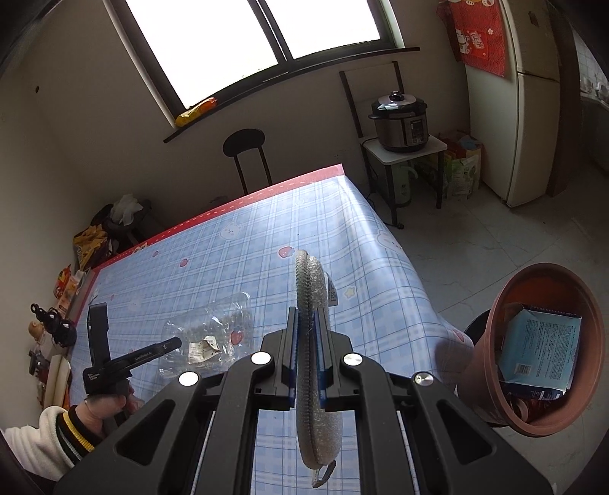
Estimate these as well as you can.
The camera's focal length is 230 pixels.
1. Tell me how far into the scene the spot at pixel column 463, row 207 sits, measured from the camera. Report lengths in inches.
Approx. 46.8 inches
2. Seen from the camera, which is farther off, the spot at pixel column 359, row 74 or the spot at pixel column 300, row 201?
The spot at pixel column 359, row 74
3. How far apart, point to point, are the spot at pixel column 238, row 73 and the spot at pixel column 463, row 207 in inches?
Approx. 61.5 inches
